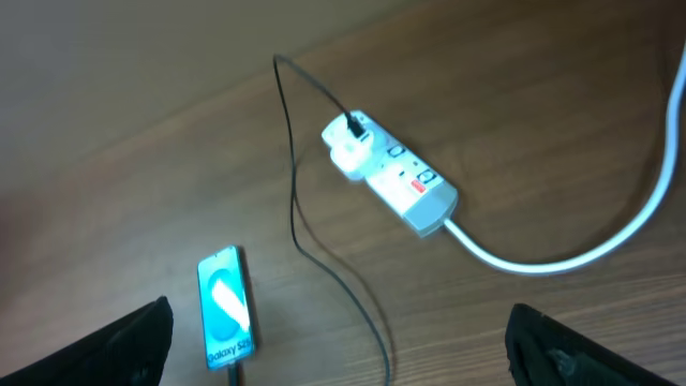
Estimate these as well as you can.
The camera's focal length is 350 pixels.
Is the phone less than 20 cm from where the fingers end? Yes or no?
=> No.
